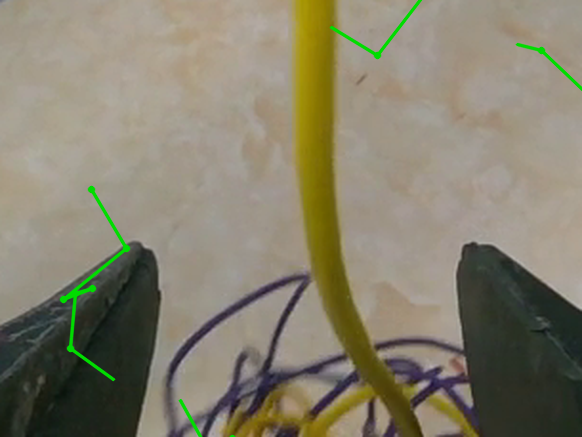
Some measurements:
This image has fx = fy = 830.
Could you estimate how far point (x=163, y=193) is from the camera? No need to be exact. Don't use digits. forty centimetres
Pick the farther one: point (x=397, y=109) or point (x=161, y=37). point (x=161, y=37)
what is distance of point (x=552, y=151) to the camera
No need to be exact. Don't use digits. thirty-seven centimetres
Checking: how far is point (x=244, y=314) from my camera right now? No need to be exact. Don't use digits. thirty-five centimetres
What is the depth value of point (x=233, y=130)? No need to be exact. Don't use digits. forty-one centimetres
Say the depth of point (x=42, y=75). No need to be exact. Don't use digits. forty-six centimetres
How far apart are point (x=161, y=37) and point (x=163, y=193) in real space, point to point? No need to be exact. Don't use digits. eleven centimetres
